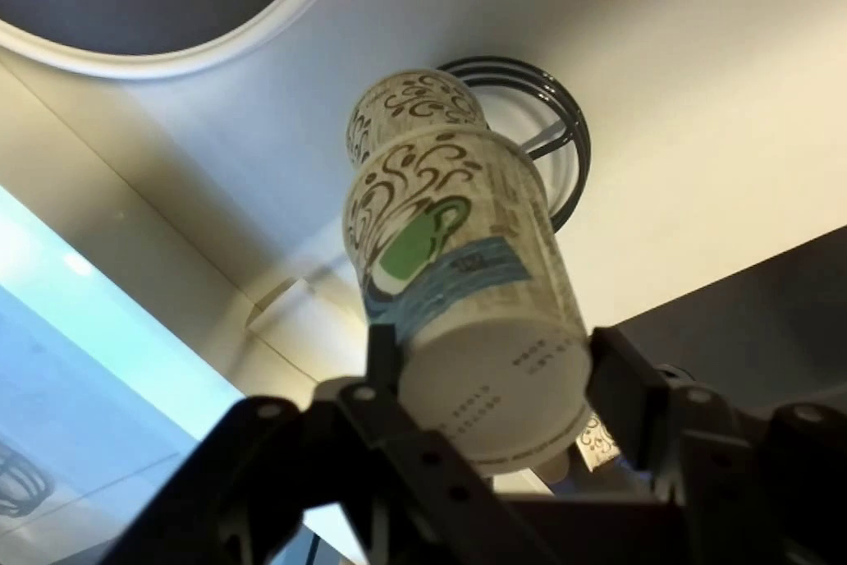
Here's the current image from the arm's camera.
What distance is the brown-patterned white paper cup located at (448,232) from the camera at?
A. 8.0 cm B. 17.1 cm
B

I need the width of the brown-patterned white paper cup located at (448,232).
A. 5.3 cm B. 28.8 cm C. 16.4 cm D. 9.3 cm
A

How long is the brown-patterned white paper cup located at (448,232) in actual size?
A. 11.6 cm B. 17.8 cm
A

